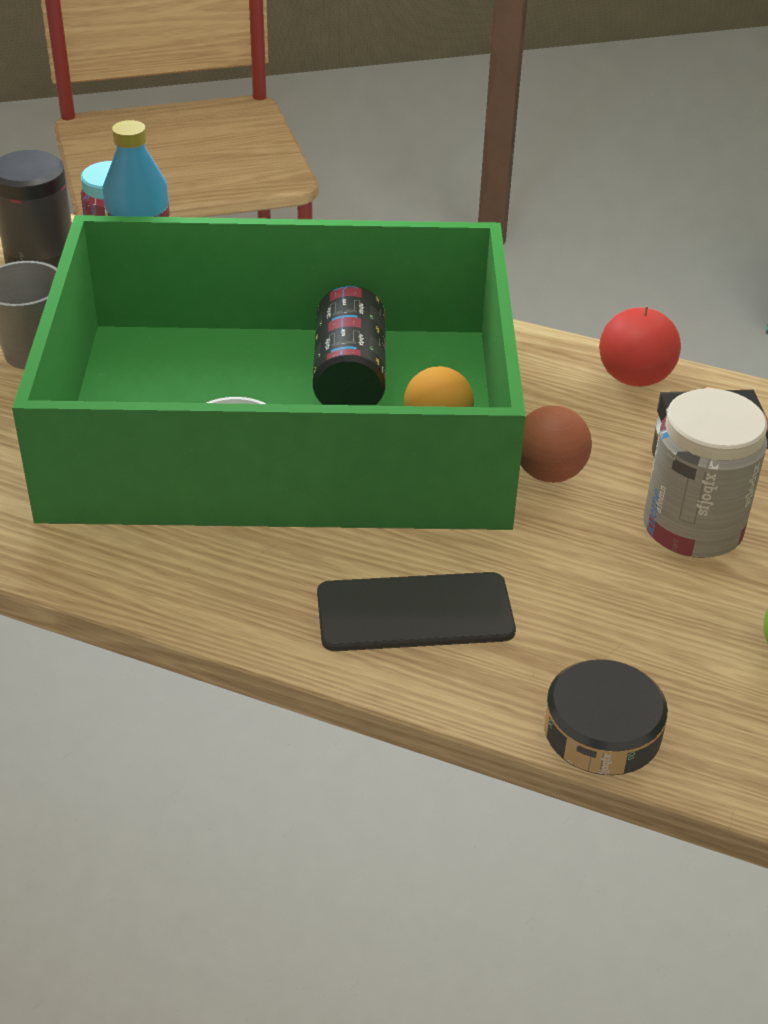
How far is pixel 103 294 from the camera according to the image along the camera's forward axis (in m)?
1.364

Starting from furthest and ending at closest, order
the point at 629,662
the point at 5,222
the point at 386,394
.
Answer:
the point at 5,222, the point at 386,394, the point at 629,662

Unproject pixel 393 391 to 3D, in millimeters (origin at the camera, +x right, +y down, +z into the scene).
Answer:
(9, -113, 1317)

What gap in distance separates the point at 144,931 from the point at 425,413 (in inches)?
43.28

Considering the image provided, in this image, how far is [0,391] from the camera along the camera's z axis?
1.309 metres

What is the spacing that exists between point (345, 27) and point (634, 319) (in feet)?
9.591

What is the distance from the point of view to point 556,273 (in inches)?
126.50

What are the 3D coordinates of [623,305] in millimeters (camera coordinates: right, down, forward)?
(531, -458, 3118)

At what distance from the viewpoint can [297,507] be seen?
1161 mm

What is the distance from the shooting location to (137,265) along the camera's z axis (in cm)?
134.3

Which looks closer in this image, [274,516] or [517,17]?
[274,516]

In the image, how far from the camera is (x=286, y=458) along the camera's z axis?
1.127m

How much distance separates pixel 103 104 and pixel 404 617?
3078mm

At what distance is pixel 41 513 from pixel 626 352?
54.3 centimetres

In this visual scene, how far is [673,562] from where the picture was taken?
1.153 m

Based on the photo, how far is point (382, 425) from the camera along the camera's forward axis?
1.105 metres

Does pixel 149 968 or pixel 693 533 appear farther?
pixel 149 968
